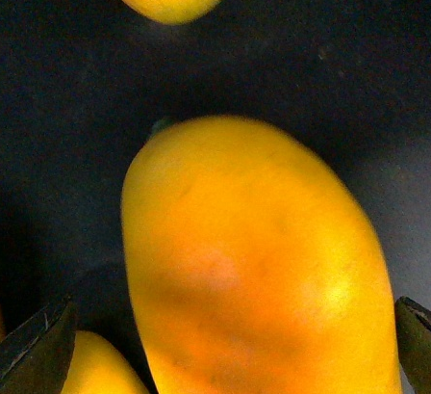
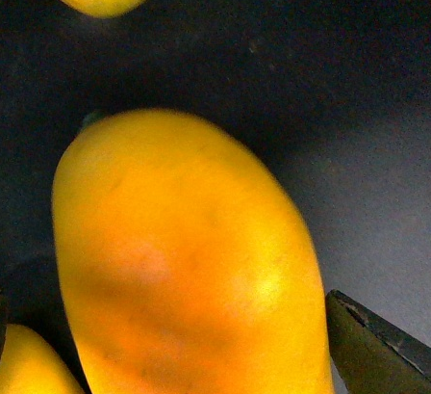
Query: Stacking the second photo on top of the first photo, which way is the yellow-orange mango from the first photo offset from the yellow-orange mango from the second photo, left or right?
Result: right
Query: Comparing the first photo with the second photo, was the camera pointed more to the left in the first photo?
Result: yes
